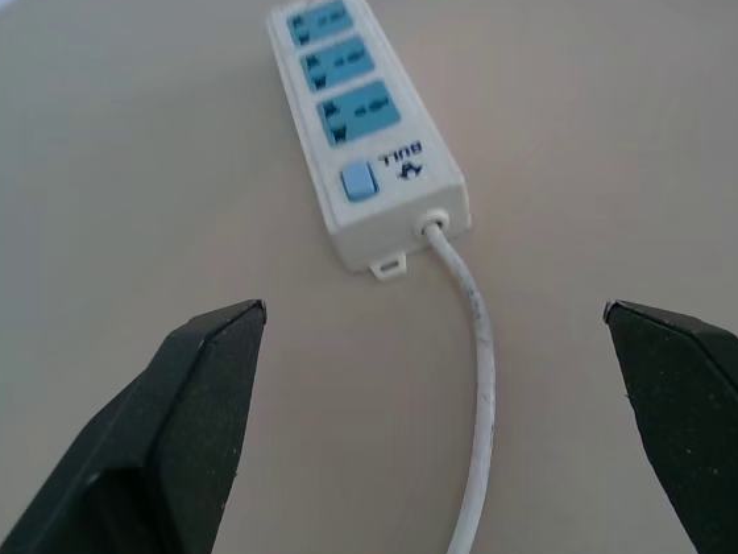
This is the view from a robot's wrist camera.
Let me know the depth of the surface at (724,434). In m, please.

0.067 m

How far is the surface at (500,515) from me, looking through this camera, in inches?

6.2 in

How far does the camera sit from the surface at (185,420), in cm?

6.6 cm

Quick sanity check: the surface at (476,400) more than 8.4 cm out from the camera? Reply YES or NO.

YES

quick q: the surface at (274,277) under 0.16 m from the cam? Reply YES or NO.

NO

